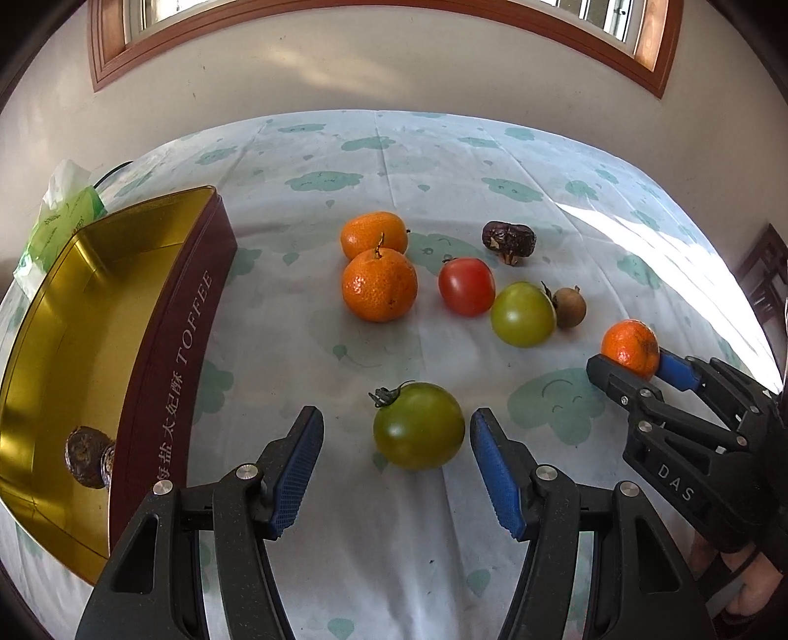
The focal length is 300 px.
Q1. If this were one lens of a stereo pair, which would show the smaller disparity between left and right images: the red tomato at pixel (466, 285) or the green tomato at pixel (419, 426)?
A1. The red tomato.

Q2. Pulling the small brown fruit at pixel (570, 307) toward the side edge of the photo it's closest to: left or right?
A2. Right.

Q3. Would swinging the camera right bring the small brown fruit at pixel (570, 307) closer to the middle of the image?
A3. Yes.

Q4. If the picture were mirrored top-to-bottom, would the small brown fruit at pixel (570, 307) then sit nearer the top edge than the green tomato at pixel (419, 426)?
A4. No.

